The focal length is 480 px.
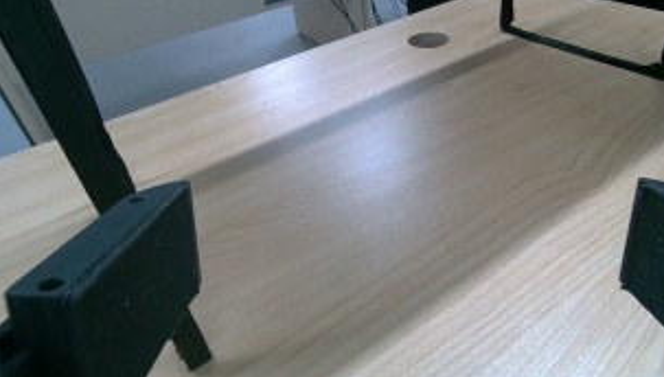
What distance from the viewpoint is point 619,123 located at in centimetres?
48.0

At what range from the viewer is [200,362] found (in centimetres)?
31.8

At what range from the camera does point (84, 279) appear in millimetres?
65

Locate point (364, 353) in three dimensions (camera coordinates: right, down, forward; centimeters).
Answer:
(2.1, 10.6, 30.9)

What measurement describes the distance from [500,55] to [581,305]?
439mm

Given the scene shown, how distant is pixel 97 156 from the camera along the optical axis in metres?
0.198

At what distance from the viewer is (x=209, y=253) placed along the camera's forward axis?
406 millimetres

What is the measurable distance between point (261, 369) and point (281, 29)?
8.794 feet

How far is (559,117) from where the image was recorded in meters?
0.506

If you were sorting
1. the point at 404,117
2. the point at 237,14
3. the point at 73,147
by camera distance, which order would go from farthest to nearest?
the point at 237,14
the point at 404,117
the point at 73,147

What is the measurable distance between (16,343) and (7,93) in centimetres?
182.4

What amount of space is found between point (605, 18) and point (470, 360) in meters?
0.662

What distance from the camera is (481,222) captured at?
39.1cm

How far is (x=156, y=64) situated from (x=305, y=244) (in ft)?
7.933

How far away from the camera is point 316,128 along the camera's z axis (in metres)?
0.553

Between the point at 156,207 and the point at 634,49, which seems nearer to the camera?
the point at 156,207

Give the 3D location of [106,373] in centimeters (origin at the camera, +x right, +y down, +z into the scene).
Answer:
(-3.1, 2.6, 6.8)

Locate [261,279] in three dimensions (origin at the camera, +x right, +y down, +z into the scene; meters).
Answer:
(-0.054, 0.070, 0.375)

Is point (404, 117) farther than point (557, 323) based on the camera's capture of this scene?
Yes

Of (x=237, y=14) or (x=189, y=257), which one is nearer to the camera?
(x=189, y=257)

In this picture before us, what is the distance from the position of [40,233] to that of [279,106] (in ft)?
0.971

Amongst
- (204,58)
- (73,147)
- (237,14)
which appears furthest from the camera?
(204,58)

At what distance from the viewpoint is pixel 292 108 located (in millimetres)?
601
